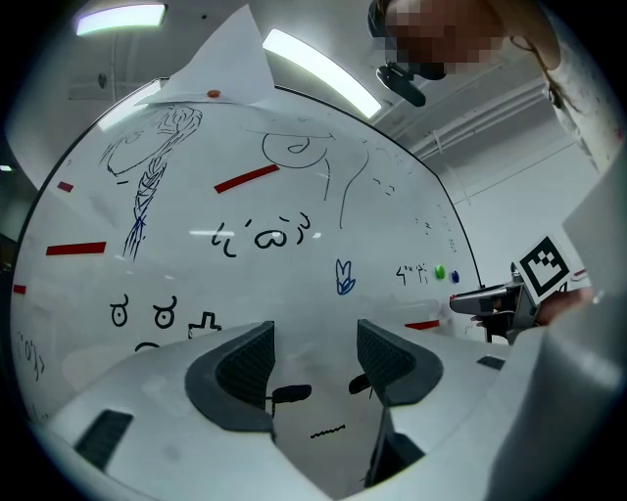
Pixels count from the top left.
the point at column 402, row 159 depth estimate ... 40 cm
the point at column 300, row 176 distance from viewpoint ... 18 cm
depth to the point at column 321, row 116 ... 28 cm
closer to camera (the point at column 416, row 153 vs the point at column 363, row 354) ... the point at column 363, row 354
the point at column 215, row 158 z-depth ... 14 cm
